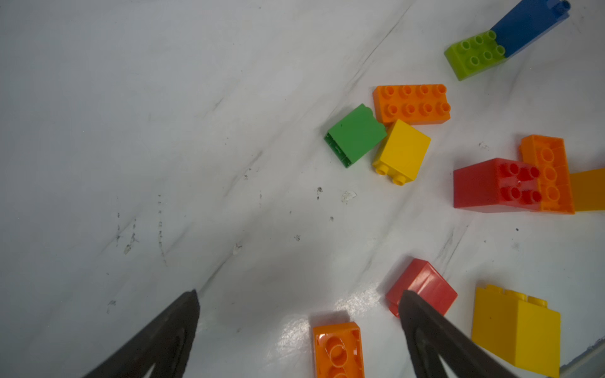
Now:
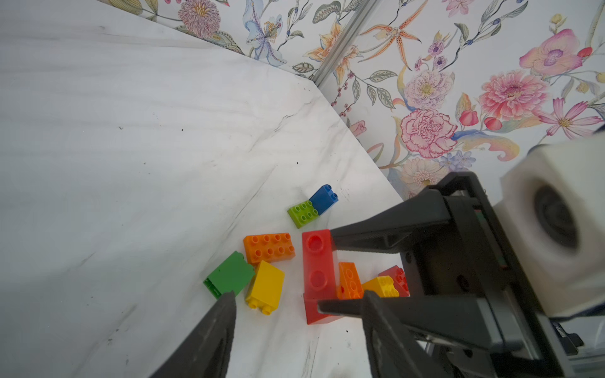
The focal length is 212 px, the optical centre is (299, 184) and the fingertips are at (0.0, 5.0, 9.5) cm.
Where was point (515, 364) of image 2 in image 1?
out of view
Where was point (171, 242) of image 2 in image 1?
[289, 90]
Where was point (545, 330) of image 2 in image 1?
out of view
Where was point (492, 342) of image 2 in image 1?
out of view
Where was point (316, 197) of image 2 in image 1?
[509, 21]
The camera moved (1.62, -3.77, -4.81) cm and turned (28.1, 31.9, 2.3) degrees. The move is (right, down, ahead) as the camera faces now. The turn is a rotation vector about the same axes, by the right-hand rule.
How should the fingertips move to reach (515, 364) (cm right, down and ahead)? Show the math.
In image 1: out of view, so can't triangulate
Depth ≈ 9.3 cm
Right of the camera ≈ 9.4 cm
Down from the camera ≈ 7.5 cm
From the fingertips = (right, down, depth) - fingertips = (9.4, 7.5, 9.3) - (0.0, 5.0, 9.5) = (9.4, 2.5, -0.2) cm
Is that point where the fingertips would close? no
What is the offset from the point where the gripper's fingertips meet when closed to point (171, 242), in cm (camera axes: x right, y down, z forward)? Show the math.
In image 1: (289, 90)
Lens distortion: small, but non-square pixels can throw off triangulation
Depth ≈ 20.9 cm
Right of the camera ≈ -12.7 cm
Down from the camera ≈ 5.4 cm
From the fingertips = (right, down, depth) - fingertips = (-12.7, 5.4, 20.9) - (0.0, 5.0, 9.5) = (-12.7, 0.4, 11.4) cm
Is that point where the fingertips would close? no
